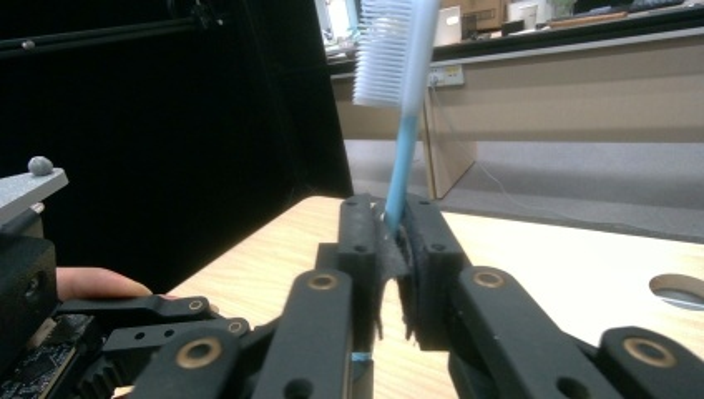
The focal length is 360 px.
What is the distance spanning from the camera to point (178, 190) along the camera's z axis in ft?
4.119

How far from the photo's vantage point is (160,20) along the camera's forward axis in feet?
3.732

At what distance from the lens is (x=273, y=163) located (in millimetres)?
1532

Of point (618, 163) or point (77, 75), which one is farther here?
point (618, 163)

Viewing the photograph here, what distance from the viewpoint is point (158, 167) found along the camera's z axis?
1.190 metres

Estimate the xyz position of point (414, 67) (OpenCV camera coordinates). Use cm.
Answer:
(1.4, -2.9, 8.0)

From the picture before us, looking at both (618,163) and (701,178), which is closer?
(701,178)

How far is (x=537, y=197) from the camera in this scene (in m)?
1.620

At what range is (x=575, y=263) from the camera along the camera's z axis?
0.384m

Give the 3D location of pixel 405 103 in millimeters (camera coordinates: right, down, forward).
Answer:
(13, -22, 82)

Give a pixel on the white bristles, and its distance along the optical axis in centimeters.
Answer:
(382, 50), 8.1 centimeters

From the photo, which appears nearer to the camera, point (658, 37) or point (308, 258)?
point (308, 258)

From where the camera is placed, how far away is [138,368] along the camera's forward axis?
126mm

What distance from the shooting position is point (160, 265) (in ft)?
4.094

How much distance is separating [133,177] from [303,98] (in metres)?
0.633

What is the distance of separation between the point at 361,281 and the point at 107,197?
1256mm

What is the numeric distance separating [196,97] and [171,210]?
0.403 m

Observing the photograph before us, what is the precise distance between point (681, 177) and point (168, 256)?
6.886ft
